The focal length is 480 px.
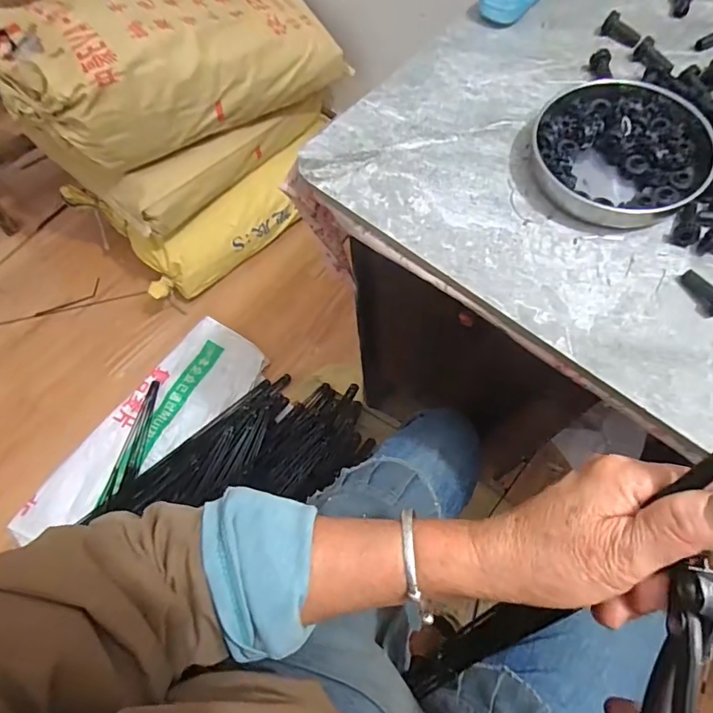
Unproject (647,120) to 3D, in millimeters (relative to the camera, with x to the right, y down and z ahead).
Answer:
(248, -201, 418)

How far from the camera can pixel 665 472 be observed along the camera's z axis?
22.0 cm

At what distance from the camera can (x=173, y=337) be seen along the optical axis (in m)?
1.31

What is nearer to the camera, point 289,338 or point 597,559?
point 597,559

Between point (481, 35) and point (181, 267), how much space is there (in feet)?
2.98

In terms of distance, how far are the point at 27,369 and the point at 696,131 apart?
141.3 centimetres

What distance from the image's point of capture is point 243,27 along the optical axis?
104.0 cm

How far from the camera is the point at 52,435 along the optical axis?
4.003 feet

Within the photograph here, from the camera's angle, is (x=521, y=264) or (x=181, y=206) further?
(x=181, y=206)

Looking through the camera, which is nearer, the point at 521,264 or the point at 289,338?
the point at 521,264

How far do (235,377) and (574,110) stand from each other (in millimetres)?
937

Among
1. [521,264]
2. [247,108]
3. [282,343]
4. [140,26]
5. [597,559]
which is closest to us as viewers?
[597,559]

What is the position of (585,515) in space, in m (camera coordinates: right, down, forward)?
(0.106, 0.074, 0.218)

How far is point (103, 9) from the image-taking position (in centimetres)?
91.3

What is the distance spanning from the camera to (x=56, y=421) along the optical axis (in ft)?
4.06

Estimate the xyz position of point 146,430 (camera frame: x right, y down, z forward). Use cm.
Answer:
(-49.6, 17.6, 114.8)

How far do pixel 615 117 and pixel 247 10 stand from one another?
0.95 meters

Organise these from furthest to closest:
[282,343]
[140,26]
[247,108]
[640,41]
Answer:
[282,343], [247,108], [140,26], [640,41]

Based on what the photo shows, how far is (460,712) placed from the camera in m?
0.42

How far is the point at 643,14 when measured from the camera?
50.8 cm

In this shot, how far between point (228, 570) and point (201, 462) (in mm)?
818

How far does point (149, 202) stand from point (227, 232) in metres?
0.22

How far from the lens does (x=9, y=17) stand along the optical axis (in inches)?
34.97
